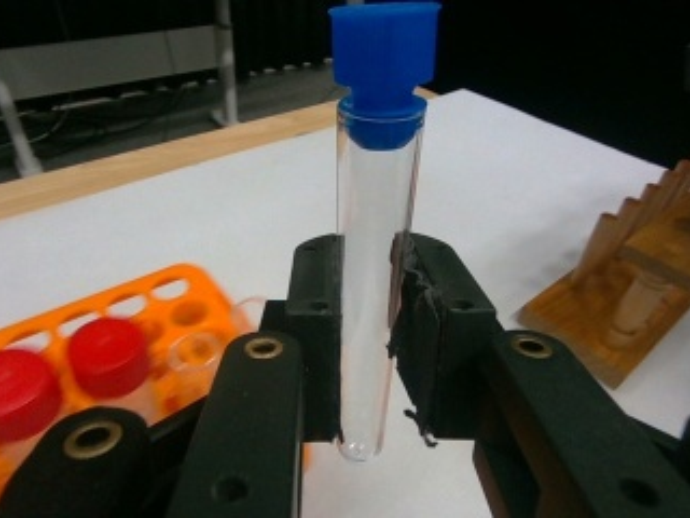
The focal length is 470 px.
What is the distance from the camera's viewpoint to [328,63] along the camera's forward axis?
103.19 inches

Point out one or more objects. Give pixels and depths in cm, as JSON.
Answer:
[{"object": "orange plastic tube rack", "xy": [52, 337], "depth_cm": 20.7}]

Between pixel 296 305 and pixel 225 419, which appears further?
pixel 296 305

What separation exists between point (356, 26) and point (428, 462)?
8.52 inches

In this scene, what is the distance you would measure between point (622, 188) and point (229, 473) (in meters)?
0.511

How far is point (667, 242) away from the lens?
0.242 m

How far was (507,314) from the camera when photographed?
0.316 meters

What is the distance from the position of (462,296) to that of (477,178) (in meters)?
0.405

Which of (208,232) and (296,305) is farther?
(208,232)

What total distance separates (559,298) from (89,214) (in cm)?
35.1

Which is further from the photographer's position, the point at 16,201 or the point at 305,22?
the point at 305,22

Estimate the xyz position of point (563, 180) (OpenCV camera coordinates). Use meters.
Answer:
(0.215, -0.078, 0.469)

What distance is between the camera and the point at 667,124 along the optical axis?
0.875 meters

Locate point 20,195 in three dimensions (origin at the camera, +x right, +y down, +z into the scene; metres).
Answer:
(-0.291, -0.057, 0.405)

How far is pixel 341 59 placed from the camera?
65mm

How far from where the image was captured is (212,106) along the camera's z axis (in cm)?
206.9

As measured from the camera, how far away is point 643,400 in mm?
270

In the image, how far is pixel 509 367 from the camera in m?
0.067
